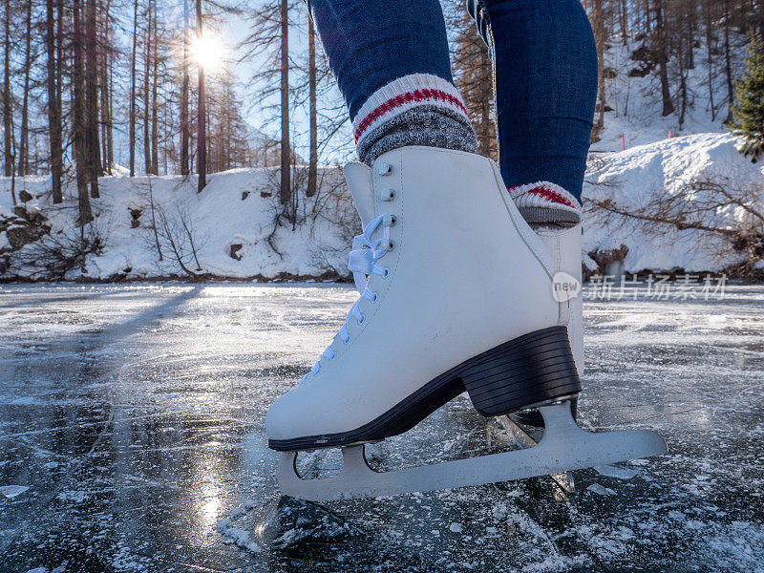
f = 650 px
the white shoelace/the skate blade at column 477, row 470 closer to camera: the skate blade
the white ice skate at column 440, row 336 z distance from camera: 0.478 metres
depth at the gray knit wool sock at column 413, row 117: 0.490 metres
